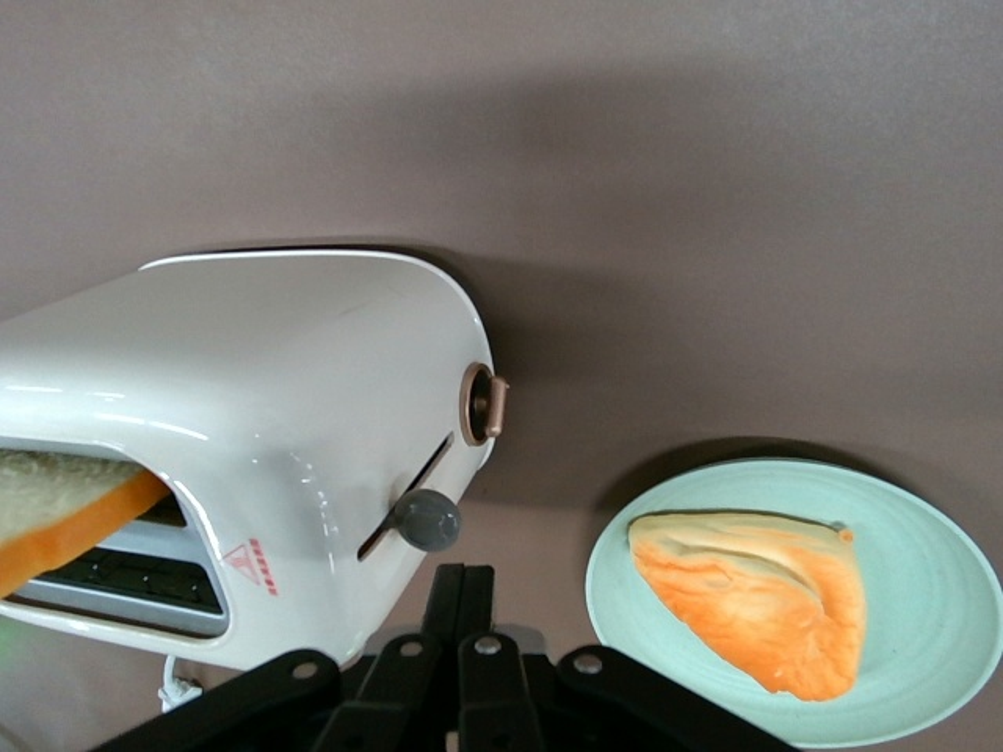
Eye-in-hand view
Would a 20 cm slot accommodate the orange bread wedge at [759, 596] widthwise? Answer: yes
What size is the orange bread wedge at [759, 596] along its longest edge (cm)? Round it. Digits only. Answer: 11
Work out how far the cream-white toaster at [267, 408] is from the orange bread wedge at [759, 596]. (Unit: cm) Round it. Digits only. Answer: 24
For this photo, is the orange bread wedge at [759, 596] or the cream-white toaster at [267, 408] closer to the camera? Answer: cream-white toaster
